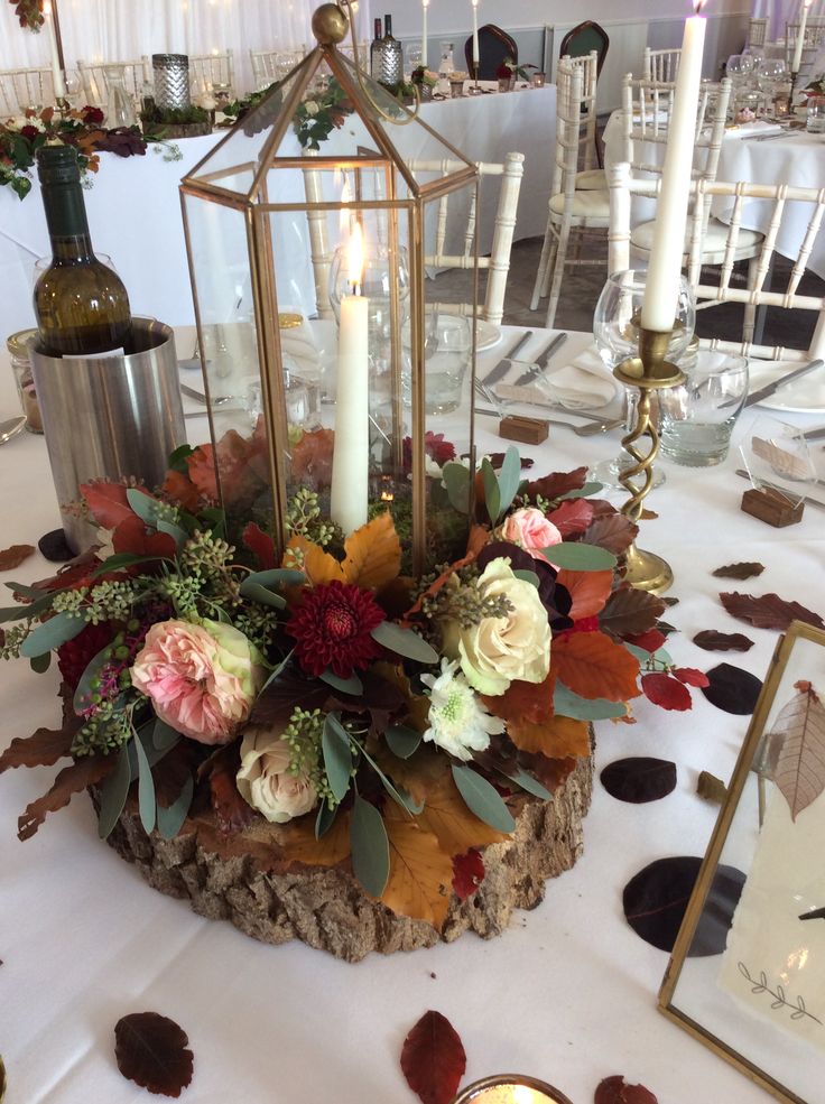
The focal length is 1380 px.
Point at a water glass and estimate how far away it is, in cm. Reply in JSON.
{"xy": [703, 409], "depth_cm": 127.8}
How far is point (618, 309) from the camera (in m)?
1.266
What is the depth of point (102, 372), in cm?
104.3
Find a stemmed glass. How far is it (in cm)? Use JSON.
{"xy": [627, 345], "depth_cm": 127.6}
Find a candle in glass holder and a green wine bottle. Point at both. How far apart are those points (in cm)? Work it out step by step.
Candle in glass holder: at (352, 402), depth: about 82.7 cm
Green wine bottle: at (75, 271), depth: about 106.9 cm
Difference in the image plane: about 25.9 cm
Depth difference = 106.9 - 82.7 = 24.2 cm
Total distance = sqrt(difference in the image plane^2 + depth difference^2) = sqrt(25.9^2 + 24.2^2) = 35.4 cm
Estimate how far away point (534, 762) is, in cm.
82.9
